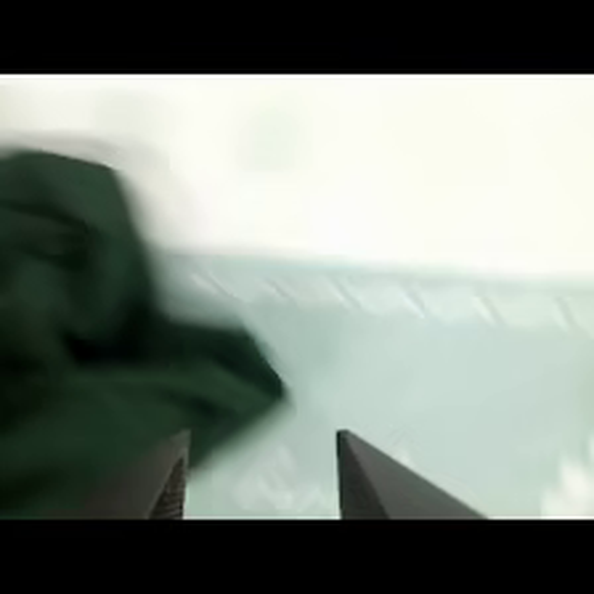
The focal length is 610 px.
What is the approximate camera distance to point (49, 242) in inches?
13.41

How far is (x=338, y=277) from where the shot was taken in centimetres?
31.7

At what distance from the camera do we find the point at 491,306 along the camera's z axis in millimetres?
306

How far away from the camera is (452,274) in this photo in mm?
307

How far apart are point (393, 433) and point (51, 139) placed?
0.802ft

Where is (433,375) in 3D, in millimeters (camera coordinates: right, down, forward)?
(92, 24, 317)

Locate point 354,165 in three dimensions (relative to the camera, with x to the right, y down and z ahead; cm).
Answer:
(4.8, -8.3, 30.6)

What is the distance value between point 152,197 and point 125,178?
18 millimetres

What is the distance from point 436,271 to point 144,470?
0.20 meters

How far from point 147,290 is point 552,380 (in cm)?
21.8

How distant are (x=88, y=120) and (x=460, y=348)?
0.754 feet

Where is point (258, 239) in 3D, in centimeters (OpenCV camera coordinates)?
(0.0, -4.8, 32.1)

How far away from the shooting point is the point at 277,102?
307 millimetres

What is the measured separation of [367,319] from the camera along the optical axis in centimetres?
31.8

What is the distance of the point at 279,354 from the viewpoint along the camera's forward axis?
33.1 cm

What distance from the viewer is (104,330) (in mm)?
344

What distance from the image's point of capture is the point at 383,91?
29.6cm

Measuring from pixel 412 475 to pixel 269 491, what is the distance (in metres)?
0.21
